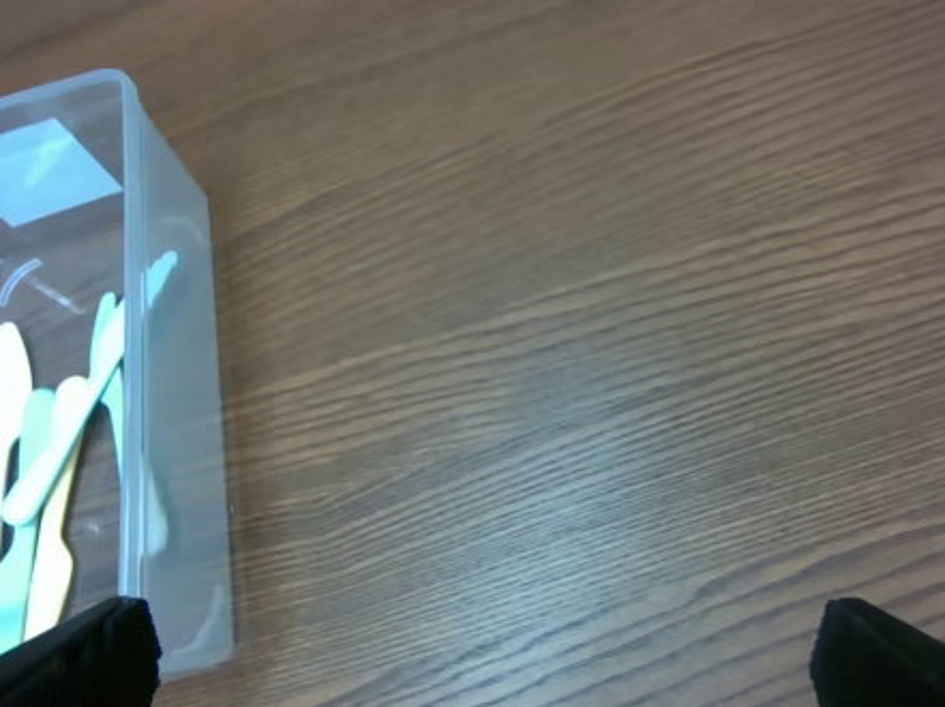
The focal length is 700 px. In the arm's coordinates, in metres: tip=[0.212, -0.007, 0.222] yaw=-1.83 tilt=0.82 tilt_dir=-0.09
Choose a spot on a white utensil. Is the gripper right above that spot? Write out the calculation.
White utensil: pixel (24, 500)
Going straight down, the gripper lands at: (569, 650)
Offset right in the image ≈ -0.296 m
Offset up in the image ≈ 0.075 m
Image right, in the arm's axes = (cos(yaw), sin(yaw)) = (cos(-1.83), sin(-1.83)) = (-0.256, -0.967)
Image up, in the arm's axes = (-sin(yaw), cos(yaw)) = (0.967, -0.256)
Move = offset right × image right + offset up × image up = -0.296 × (-0.256, -0.967) + 0.075 × (0.967, -0.256) = (0.148, 0.267) m
Target = tip + move = (0.212, -0.007) + (0.148, 0.267) = (0.360, 0.260) m
Length of the move = √(0.148² + 0.267²) = 0.305 m
Lined up (within 0.02 m)? 0.305 ≥ 0.02, so no
